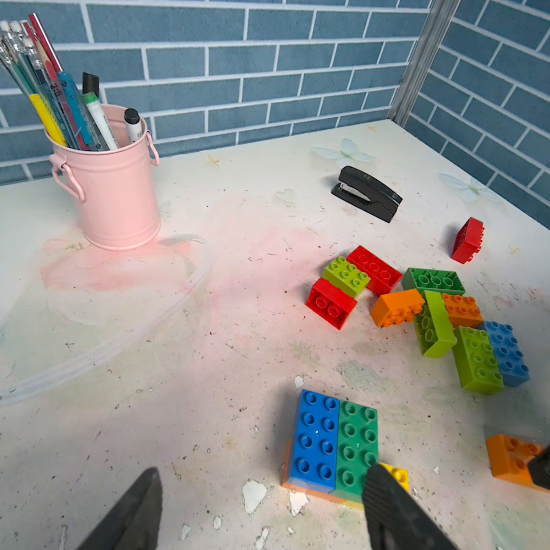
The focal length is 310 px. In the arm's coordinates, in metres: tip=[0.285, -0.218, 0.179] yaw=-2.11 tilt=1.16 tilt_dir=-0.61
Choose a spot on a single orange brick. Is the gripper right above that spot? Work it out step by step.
Single orange brick: at (514, 457)
Where the gripper would land: (227, 525)
Error right in the image ≈ 0.242 m
Error up in the image ≈ 0.044 m
Image right, in the arm's axes = (cos(yaw), sin(yaw)) = (cos(-2.11), sin(-2.11)) = (-0.513, -0.858)
Image up, in the arm's axes = (-sin(yaw), cos(yaw)) = (0.858, -0.513)
Move = error right · image right + error up · image up = 0.242 · (-0.513, -0.858) + 0.044 · (0.858, -0.513) = (-0.086, -0.230) m
New position = tip + move = (0.285, -0.218) + (-0.086, -0.230) = (0.199, -0.448) m
Distance to move = √((-0.086)² + (-0.230)²) = 0.246 m
Lined up (within 0.02 m)? 0.246 ≥ 0.02, so no
